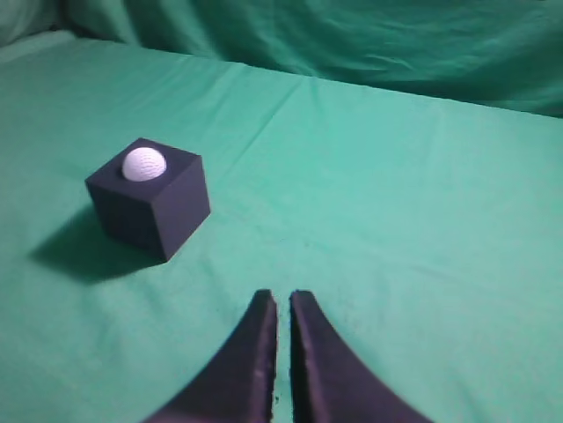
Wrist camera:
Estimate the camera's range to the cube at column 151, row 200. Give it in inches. It's about 15.5 inches away.
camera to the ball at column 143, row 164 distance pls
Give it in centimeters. 41.7 centimeters from the camera.
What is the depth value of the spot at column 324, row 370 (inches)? Around 3.0 inches.
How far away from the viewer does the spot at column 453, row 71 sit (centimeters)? Close to 69.3 centimeters.
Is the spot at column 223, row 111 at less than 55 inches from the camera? Yep.
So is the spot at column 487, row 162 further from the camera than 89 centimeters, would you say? Nope.
